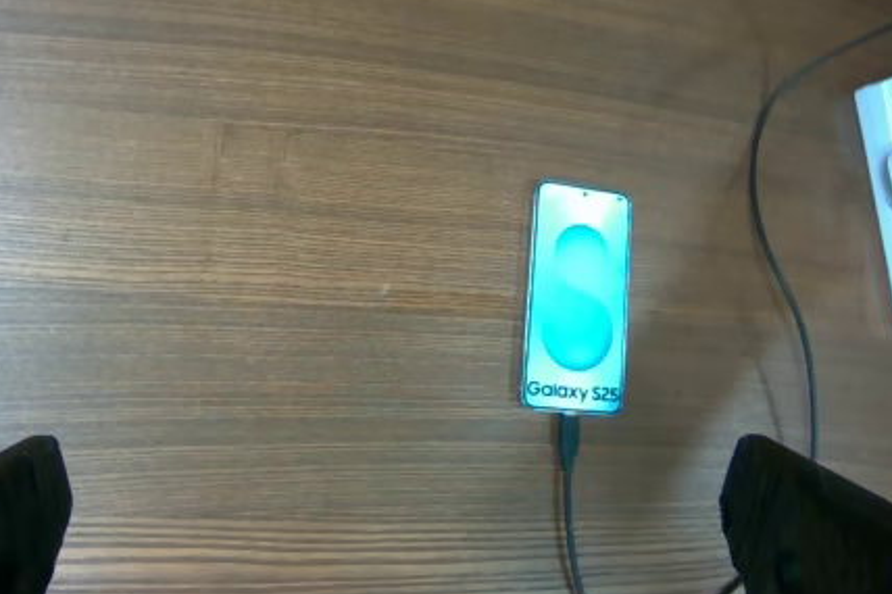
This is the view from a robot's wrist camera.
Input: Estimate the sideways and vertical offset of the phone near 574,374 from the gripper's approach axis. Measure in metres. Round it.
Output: right 0.11; down 0.20
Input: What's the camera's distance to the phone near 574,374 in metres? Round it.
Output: 0.43
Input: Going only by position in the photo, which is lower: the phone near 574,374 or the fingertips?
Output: the fingertips
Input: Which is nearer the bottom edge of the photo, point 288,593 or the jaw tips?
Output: point 288,593
